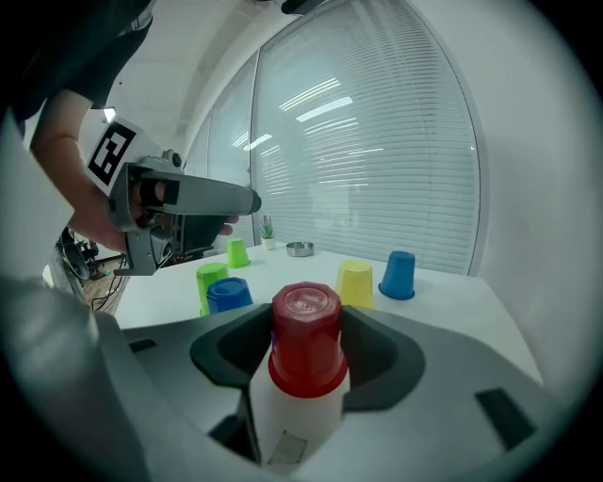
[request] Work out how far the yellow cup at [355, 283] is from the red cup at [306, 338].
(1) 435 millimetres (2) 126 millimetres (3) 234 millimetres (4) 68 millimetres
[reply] (2)
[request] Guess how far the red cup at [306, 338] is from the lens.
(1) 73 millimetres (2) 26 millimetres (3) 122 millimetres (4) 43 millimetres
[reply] (1)
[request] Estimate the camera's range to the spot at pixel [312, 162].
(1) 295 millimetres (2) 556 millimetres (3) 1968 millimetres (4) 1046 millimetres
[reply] (2)
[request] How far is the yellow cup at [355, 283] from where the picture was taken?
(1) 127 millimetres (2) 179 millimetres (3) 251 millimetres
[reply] (2)
